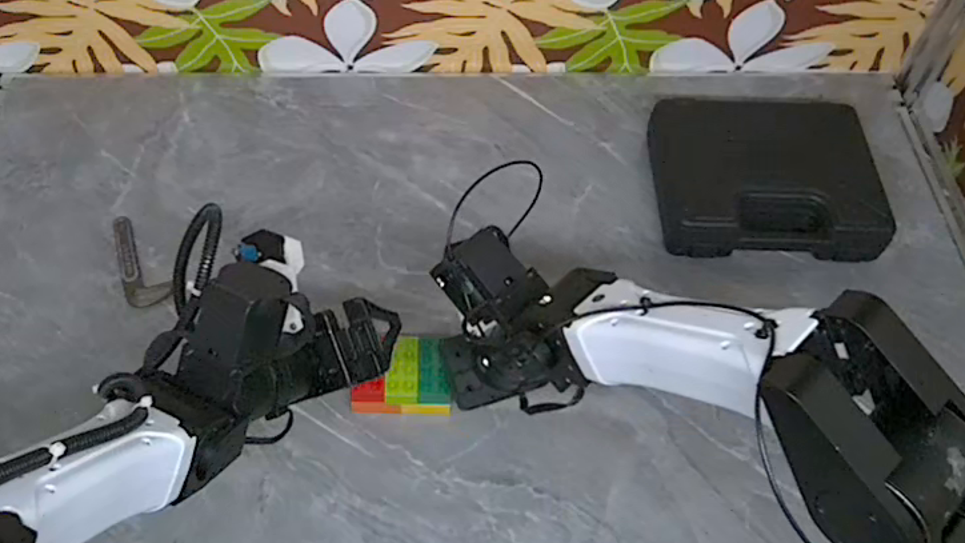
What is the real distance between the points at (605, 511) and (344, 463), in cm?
24.5
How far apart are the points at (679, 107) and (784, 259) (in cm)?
20.6
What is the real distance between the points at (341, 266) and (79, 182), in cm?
32.8
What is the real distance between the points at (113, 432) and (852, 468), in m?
0.415
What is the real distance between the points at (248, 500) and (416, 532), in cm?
15.7
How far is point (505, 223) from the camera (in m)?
1.101
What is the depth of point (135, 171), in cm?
114.3
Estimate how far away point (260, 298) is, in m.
0.701
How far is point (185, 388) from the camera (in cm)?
71.3
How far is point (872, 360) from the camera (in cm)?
55.9
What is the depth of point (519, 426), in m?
0.937
